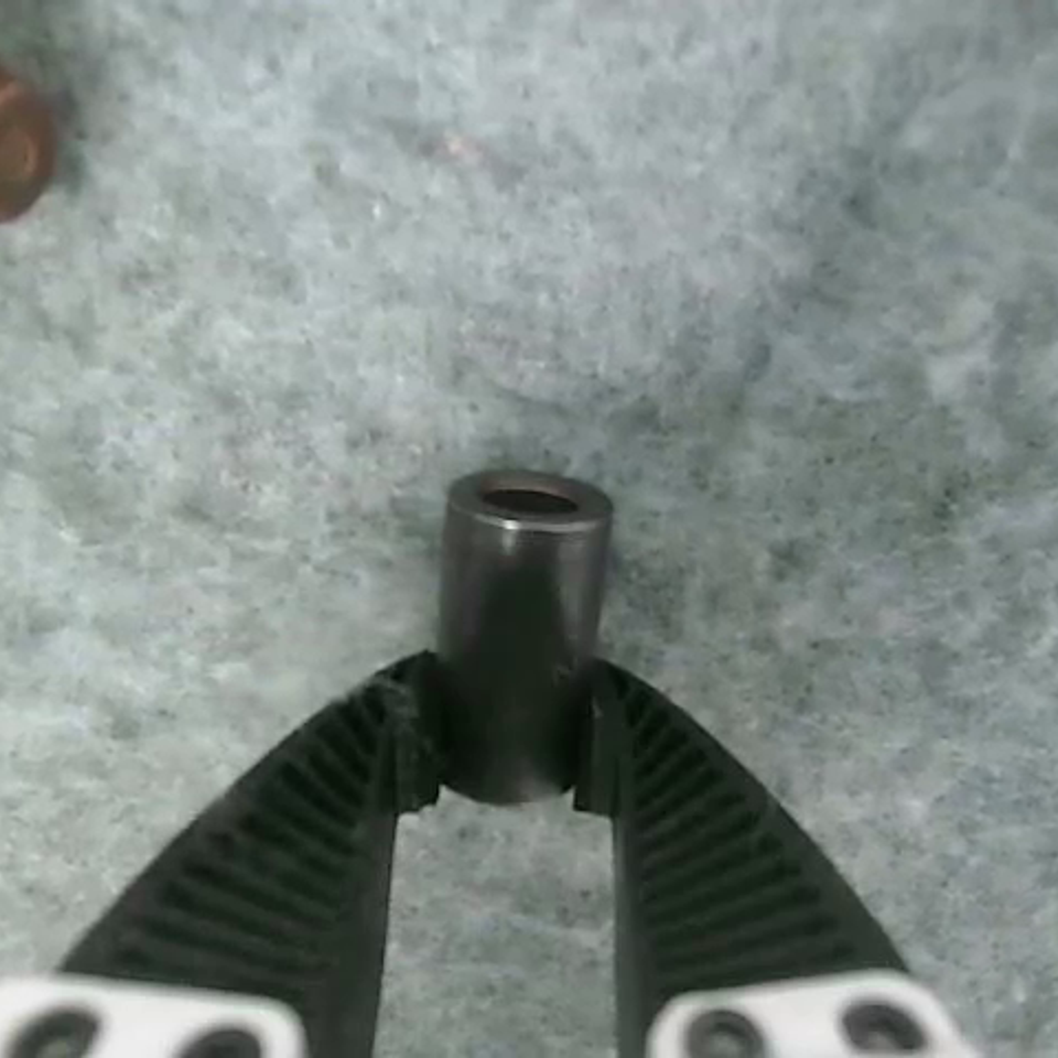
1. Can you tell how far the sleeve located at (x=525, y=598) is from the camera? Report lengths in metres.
I'd estimate 0.107 metres.
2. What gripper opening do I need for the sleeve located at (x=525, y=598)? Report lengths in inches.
I'd say 0.7 inches.
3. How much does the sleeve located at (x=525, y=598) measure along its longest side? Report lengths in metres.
I'd put the sleeve located at (x=525, y=598) at 0.039 metres.
